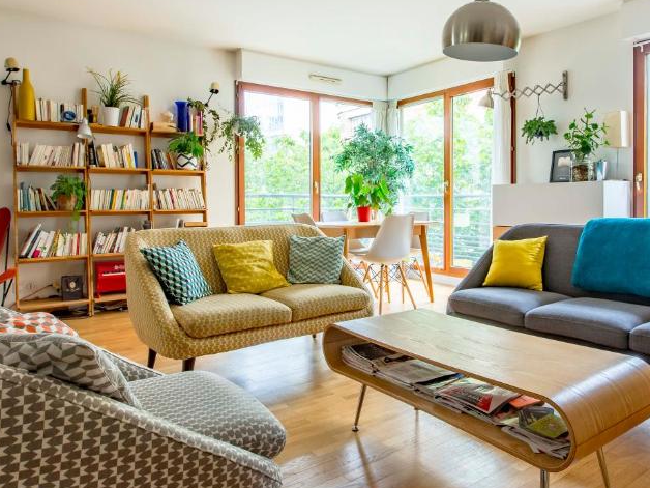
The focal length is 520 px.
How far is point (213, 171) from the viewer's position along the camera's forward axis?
588 centimetres

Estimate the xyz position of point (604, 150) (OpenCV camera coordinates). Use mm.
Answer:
(2528, -838, 4321)

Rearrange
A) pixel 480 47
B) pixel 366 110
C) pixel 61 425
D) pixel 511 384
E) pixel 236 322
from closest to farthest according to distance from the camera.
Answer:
1. pixel 61 425
2. pixel 511 384
3. pixel 480 47
4. pixel 236 322
5. pixel 366 110

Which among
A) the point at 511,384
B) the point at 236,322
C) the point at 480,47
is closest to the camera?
the point at 511,384

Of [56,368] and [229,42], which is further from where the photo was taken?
[229,42]

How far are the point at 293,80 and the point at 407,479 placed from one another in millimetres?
5077

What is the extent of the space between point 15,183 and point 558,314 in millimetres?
4443

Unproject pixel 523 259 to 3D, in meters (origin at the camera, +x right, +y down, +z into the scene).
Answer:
(1.26, 0.10, 3.15)

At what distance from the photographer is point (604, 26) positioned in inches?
168

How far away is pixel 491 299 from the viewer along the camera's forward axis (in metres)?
2.89

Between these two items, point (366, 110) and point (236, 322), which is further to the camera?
point (366, 110)

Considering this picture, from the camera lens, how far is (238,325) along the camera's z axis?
110 inches

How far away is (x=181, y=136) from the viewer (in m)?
5.43

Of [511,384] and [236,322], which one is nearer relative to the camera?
[511,384]

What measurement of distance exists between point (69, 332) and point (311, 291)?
5.42 feet

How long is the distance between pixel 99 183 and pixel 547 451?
4.93 m

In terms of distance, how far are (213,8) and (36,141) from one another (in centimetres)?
203

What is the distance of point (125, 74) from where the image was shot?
5.37 m

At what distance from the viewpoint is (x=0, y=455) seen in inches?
40.9

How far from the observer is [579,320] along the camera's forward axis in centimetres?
239

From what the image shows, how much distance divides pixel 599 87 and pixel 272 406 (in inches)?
154

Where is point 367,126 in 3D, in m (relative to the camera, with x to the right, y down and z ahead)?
(0.59, -1.54, 6.72)

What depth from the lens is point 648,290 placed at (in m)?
2.50
